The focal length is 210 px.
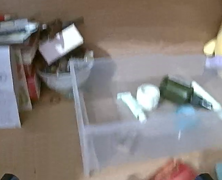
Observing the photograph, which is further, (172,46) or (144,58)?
(172,46)

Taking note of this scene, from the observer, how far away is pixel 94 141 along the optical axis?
0.206 meters

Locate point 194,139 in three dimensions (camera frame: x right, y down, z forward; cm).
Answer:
(10.7, 6.1, 25.2)

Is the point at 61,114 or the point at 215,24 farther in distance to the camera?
the point at 215,24

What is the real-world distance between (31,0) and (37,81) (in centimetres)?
16.0

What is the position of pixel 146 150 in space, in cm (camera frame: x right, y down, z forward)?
(4.3, 7.1, 24.1)

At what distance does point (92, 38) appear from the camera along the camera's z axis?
0.428 m

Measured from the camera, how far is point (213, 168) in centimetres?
24.3

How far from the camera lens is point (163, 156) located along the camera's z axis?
0.853ft

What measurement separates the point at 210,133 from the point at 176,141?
0.052m

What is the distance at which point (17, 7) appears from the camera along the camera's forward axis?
35.8cm

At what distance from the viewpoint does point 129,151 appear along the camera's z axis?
23.3 centimetres

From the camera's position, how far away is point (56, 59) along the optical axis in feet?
1.168

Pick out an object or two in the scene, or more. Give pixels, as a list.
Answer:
- clear plastic bin (86, 135)

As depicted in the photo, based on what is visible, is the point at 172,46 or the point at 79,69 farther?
the point at 172,46

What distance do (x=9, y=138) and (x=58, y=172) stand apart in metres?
0.104

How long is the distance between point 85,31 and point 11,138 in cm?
25.0

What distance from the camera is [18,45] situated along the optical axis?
289 millimetres
